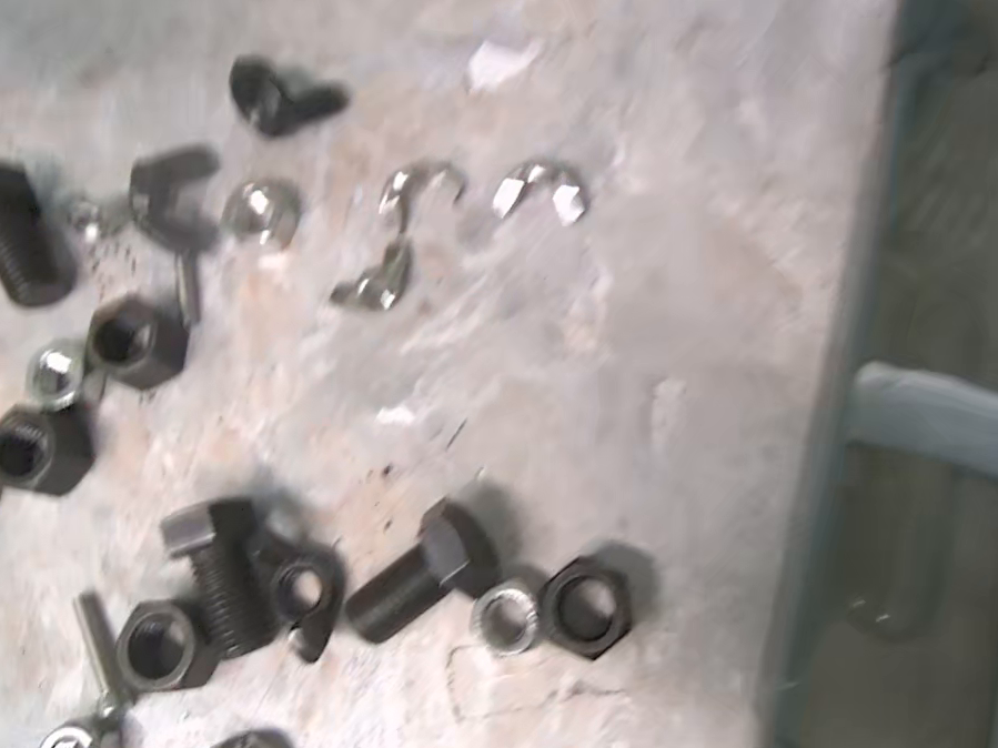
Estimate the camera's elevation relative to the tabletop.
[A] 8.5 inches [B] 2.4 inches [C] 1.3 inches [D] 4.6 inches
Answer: A
